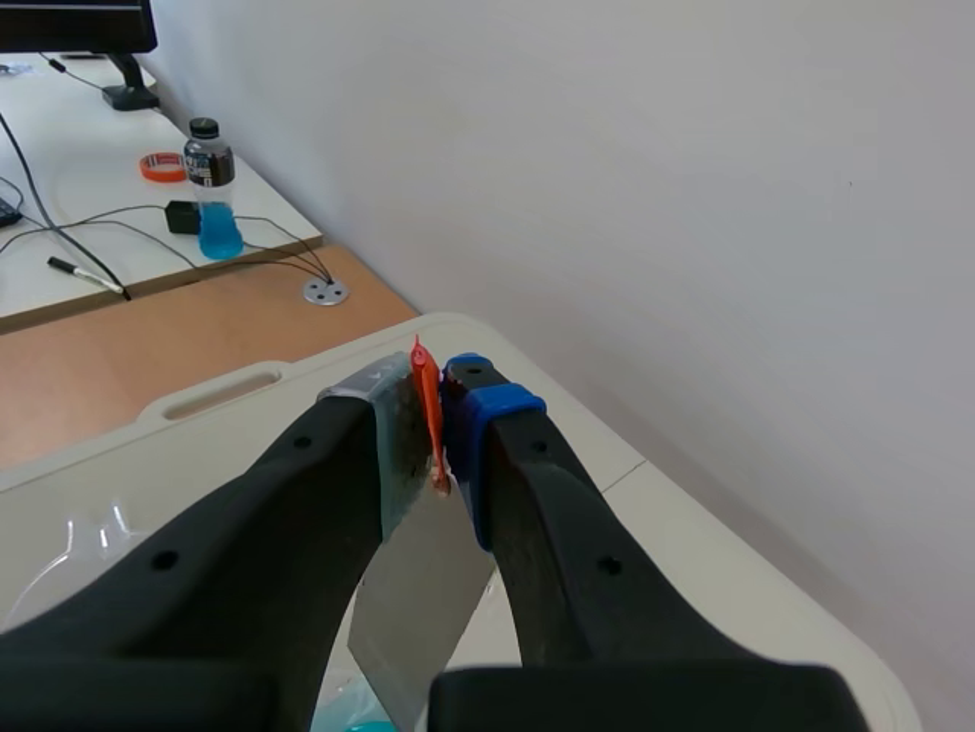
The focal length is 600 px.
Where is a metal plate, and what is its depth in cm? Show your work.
Position in the image: (320, 293)
Edge pixels: (303, 290), (347, 294)
Span in the image = √((347 − 303)² + (294 − 290)²) = 44 px
True span ≈ 7.1 cm
Distance = focal length × true span ÷ span in the image = 600 × 7.1 ÷ 44 = 96.8 cm
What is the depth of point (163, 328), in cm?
85.4
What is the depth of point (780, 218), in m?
0.508
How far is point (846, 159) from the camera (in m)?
0.455
